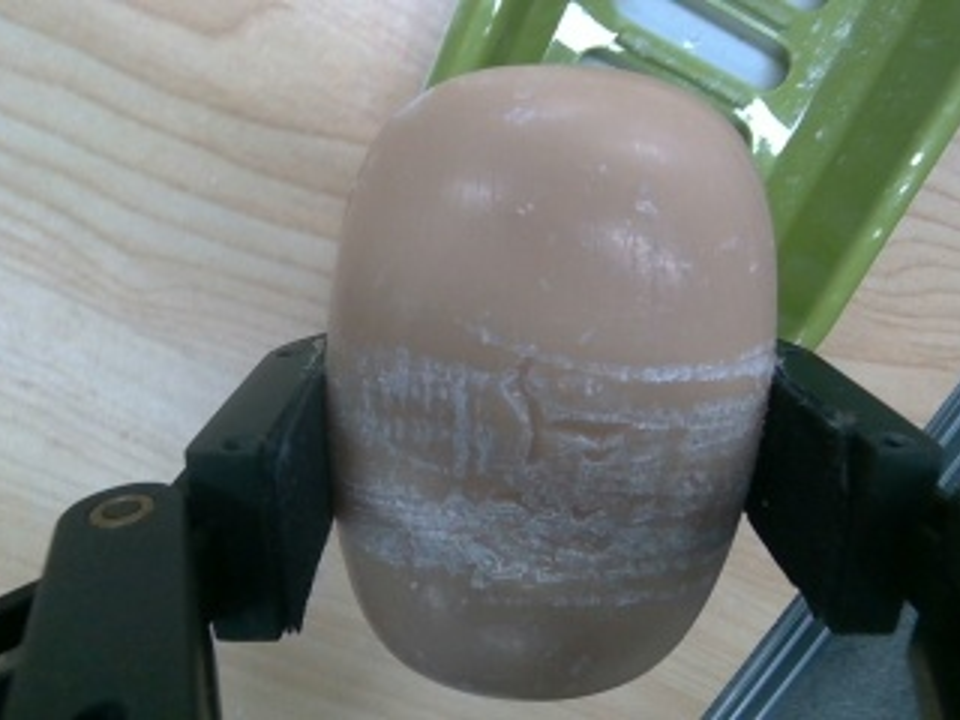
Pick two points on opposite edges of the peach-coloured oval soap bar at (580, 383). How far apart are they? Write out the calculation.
Real size ≈ 4.7 cm
Endpoints: (327, 373), (765, 391)
Size in pixels = √((765 − 327)² + (391 − 373)²) = 438 px
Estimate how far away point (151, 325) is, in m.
0.165
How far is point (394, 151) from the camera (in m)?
0.063
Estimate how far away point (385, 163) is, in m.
0.064
